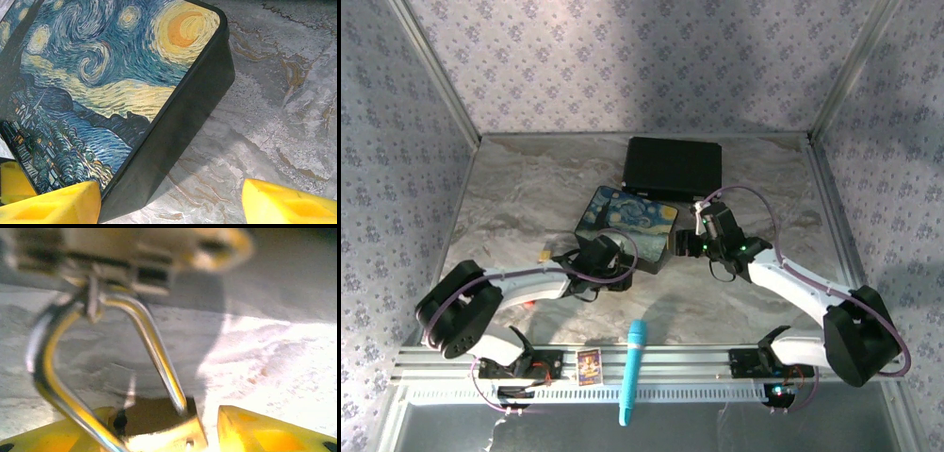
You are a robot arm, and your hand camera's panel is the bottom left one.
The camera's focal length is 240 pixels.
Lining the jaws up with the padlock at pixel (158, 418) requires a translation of 3 millimeters left and 4 millimeters up.
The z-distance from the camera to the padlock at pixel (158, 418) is 89 millimeters.
